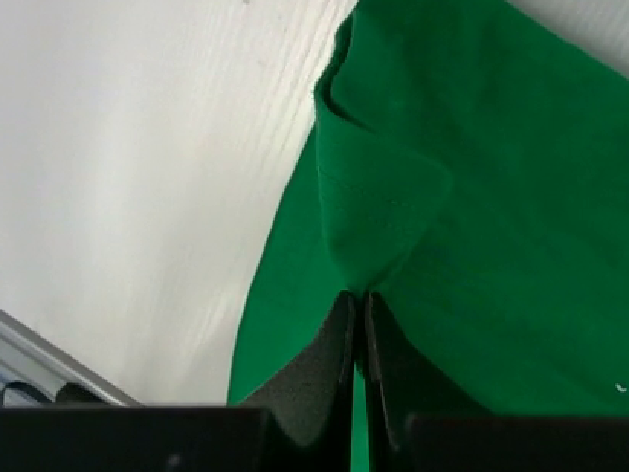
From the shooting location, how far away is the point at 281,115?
0.889 feet

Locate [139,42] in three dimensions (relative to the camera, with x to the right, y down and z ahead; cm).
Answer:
(-8.1, -9.0, 28.7)

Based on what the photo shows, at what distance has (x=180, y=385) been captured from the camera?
1.300 ft

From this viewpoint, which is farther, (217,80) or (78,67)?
(78,67)

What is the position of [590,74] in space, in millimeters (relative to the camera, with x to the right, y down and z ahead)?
(96, -57, 201)

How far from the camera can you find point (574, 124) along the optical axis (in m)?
0.210

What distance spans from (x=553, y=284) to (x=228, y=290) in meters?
0.176

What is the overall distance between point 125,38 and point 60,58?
4.6cm

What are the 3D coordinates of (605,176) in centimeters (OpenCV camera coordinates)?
(10.7, -2.2, 21.2)

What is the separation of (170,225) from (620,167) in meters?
0.227

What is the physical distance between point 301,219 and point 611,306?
14.4cm

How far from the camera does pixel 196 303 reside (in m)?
0.353

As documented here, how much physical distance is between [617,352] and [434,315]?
0.078 m

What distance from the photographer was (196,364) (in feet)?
1.245

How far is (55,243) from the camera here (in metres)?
0.383

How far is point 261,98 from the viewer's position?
10.68 inches

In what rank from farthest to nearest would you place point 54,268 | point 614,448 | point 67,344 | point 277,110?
point 67,344, point 54,268, point 277,110, point 614,448

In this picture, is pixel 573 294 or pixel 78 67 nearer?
pixel 573 294

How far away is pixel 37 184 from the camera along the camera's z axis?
1.195 ft

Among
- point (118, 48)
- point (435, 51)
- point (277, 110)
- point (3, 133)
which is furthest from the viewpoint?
point (3, 133)

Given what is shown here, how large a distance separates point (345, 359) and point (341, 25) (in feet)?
0.547

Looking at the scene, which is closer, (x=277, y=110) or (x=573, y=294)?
(x=573, y=294)

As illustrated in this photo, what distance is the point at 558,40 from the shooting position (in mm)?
201
